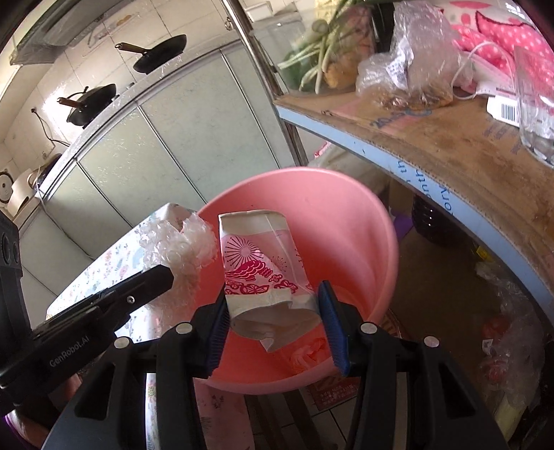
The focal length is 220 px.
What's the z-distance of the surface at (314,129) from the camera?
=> 33.2 cm
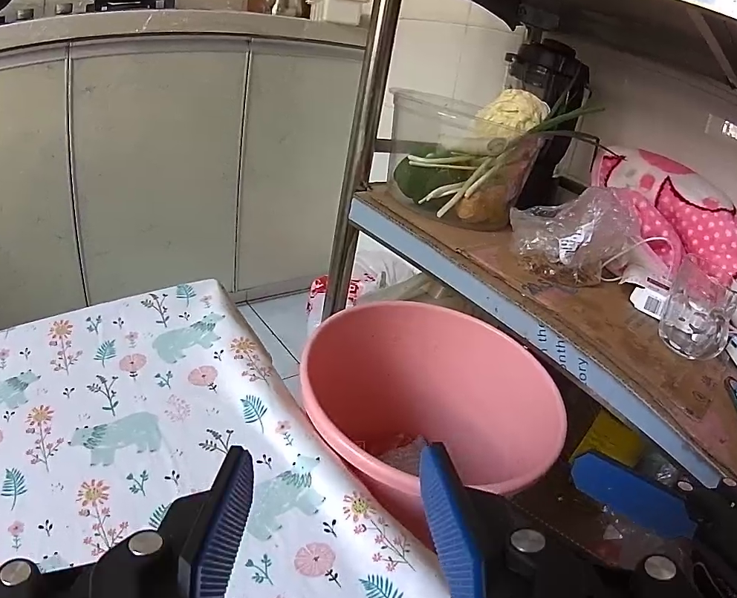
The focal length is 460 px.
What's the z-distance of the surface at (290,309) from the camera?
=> 127.2 cm
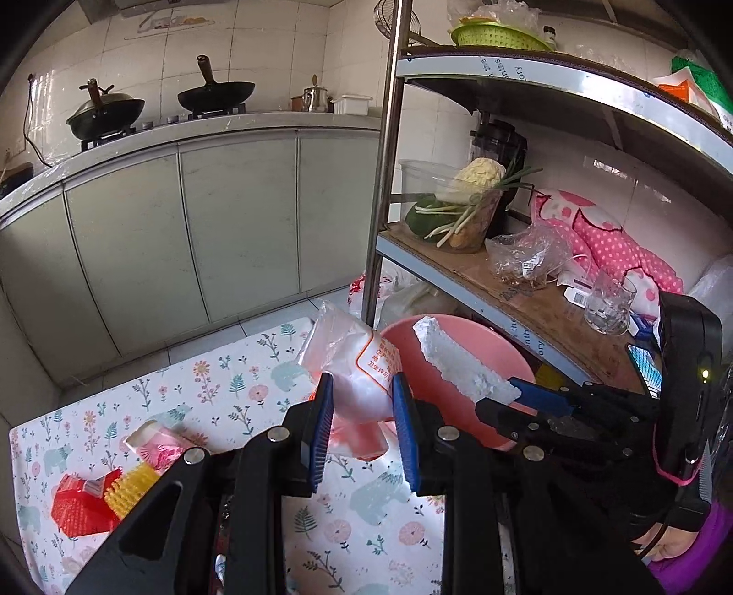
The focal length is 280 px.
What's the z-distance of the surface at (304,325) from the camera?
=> 36.2 cm
